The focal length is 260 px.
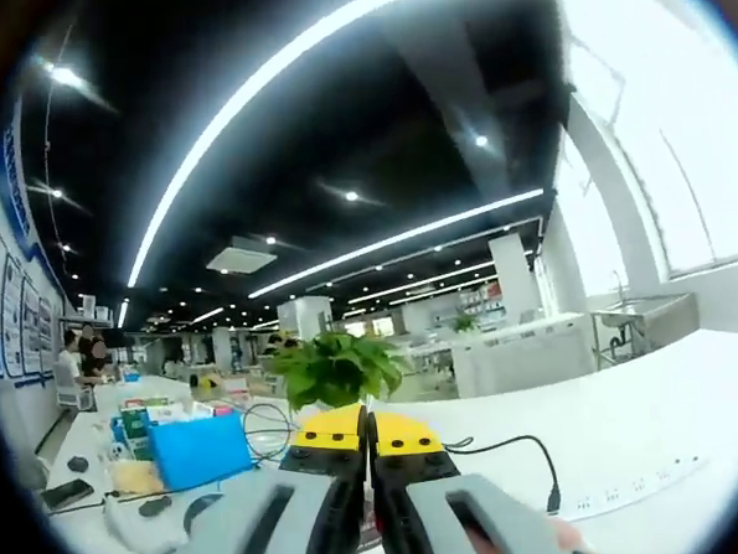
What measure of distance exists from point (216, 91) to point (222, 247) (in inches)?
104.33

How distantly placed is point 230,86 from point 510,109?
2526mm

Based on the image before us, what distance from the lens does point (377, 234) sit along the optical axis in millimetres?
4096

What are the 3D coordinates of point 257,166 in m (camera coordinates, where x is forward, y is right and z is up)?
(2.408, -1.174, 1.156)

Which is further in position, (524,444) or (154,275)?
(154,275)

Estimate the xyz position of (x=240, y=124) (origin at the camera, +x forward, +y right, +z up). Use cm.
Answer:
(185.0, -115.9, 135.9)

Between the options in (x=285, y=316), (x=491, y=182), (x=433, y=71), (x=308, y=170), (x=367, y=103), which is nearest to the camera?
(x=433, y=71)

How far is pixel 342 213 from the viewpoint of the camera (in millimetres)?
3478

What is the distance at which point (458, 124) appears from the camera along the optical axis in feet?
7.178

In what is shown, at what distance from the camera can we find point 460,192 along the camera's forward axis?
10.736 feet

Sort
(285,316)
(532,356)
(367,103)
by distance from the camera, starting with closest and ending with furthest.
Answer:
(532,356) → (367,103) → (285,316)

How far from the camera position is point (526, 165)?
2742 mm

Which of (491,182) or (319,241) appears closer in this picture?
(491,182)

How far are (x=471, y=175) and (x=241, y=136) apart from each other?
8.704 feet

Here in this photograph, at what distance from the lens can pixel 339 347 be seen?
2.019 feet

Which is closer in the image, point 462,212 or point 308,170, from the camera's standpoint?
point 308,170

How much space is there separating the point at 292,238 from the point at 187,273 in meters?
2.298

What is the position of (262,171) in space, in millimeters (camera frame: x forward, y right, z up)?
(2496, -1147, 1129)

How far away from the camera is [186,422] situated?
1.192 feet

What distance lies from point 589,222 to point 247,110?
12.203ft

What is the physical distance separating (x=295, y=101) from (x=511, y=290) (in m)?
4.565

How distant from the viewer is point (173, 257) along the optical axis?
3.524 meters

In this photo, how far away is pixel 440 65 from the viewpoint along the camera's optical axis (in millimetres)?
1556
